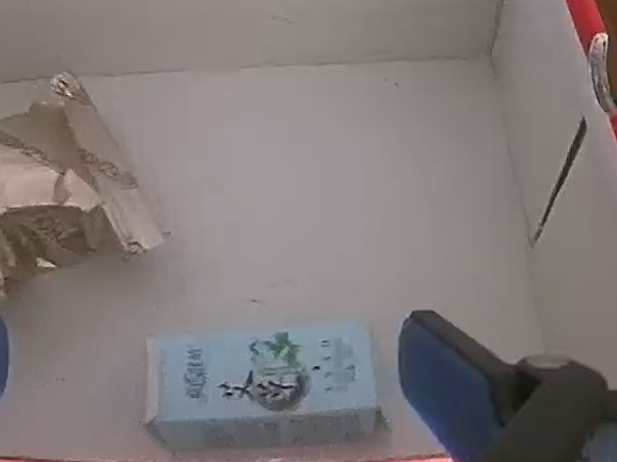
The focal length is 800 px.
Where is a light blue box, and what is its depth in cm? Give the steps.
Location: (274, 388)
Edge pixels: (147, 397), (373, 381)
Size in pixels = sqrt((373 - 147)^2 + (397 - 381)^2) = 227 px
Real size ≈ 6.9 cm
Distance = focal length * real size / size in pixels = 800 * 6.9 / 227 = 24.3 cm
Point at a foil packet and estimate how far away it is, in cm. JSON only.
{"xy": [37, 191], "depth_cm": 27.4}
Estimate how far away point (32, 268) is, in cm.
28.9
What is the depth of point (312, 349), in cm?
23.7
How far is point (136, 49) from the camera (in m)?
0.346
